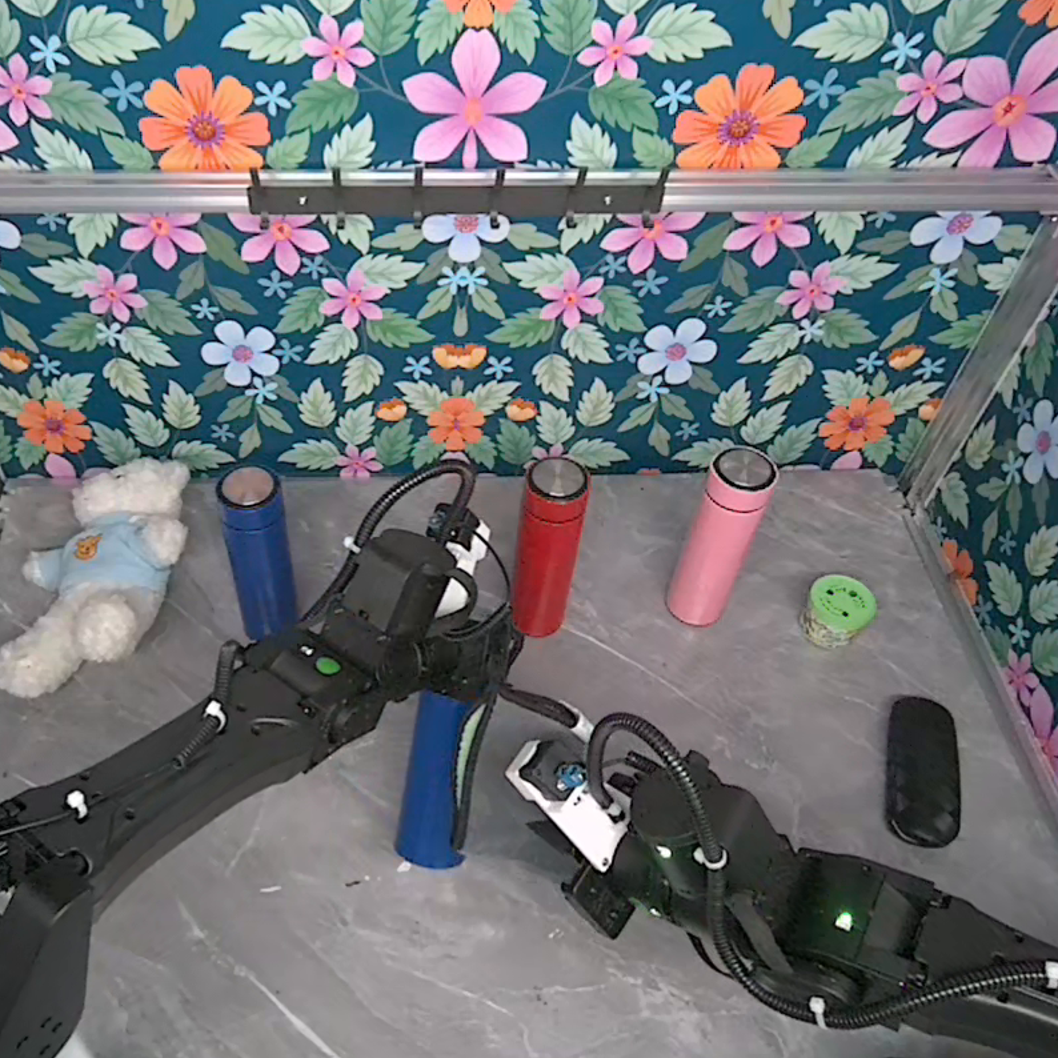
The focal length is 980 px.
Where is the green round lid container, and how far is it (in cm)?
(838, 606), 104.5 cm
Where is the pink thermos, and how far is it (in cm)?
(741, 480), 93.3 cm
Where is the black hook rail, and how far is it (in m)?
(336, 200), 0.936 m
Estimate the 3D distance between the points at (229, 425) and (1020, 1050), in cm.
97.5
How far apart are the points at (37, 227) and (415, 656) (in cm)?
62.9
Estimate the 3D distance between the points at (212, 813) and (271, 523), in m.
0.429
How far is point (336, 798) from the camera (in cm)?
96.0
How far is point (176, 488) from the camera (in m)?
1.096
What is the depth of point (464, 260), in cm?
103.1
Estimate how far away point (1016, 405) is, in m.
1.087
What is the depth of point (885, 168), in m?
0.947
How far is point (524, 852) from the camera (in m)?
0.750
